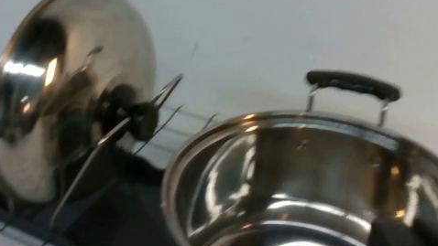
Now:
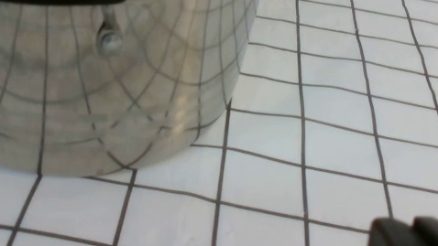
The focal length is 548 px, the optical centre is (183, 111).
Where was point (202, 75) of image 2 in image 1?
out of view
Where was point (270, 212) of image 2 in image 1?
out of view
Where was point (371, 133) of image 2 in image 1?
out of view
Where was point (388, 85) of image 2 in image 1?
out of view
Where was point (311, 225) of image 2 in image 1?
out of view
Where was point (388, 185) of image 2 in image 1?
out of view
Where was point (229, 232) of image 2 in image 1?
out of view
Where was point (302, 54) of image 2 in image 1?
out of view
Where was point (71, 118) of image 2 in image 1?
out of view
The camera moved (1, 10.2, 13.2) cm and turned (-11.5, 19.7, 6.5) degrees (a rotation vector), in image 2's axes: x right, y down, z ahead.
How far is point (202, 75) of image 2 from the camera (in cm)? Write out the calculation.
Match in image 1: out of view, so can't triangulate
Depth ≈ 28.5 cm
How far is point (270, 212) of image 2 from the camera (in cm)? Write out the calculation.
Match in image 1: out of view, so can't triangulate
Depth ≈ 29.7 cm
